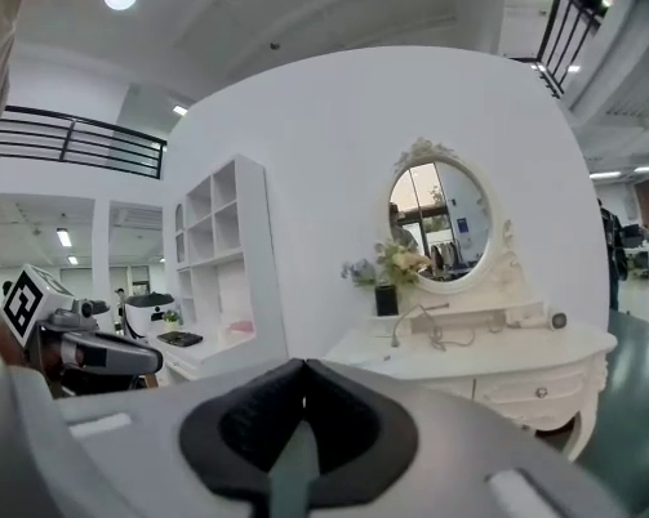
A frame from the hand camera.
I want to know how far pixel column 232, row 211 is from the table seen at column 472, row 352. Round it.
Approximately 1.45 m.
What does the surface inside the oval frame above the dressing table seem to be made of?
Mirrored glass
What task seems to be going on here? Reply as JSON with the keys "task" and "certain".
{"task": "unclear; the empty gripper is facing a white dressing table with items on it", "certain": false}
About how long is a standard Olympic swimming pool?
50 metres
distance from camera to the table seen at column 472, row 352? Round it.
About 0.53 m.
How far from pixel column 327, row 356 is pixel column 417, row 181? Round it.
My estimate is 0.90 m.
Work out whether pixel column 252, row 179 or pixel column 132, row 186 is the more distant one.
The farther one is pixel column 132, row 186.
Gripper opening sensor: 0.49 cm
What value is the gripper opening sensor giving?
The gripper opening sensor reads 0.49 cm.
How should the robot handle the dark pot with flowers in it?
Grip the pot gently around its sides and keep it upright, without squeezing the flowers.
